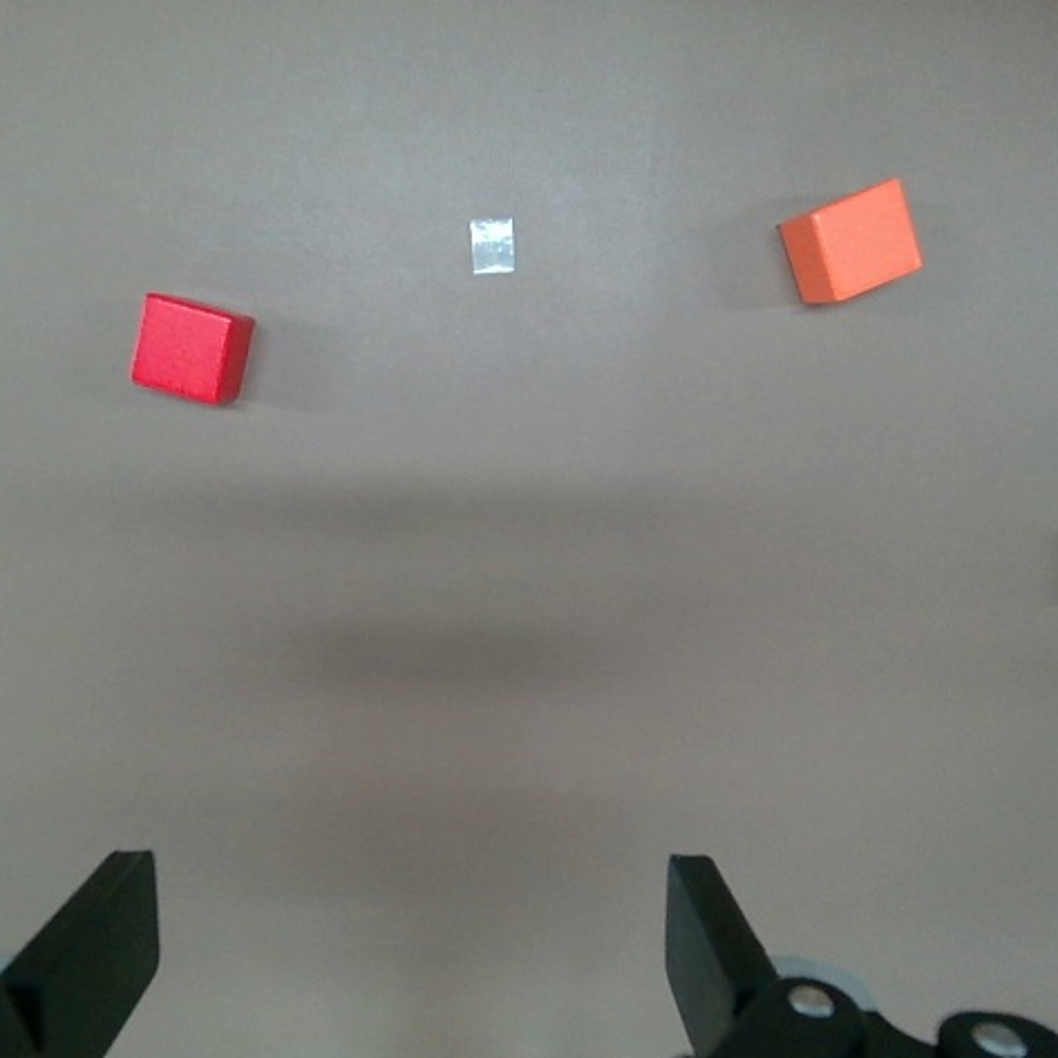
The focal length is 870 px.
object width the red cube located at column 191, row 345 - 2.4 inches
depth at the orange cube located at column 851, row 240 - 18.0 inches
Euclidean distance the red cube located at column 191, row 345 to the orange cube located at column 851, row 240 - 14.1 inches
